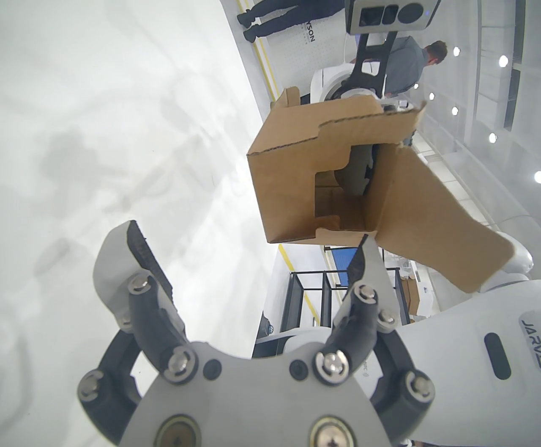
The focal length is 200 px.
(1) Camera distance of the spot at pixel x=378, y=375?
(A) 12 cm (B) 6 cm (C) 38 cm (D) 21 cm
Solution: C
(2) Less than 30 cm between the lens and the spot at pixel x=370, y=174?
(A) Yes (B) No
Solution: A
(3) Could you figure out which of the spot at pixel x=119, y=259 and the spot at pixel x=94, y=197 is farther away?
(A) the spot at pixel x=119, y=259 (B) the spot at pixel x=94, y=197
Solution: B
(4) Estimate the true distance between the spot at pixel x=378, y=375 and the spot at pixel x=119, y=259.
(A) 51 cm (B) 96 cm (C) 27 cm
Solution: A
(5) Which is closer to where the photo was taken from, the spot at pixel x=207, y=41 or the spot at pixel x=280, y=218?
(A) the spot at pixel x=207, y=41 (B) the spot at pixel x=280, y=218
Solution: B
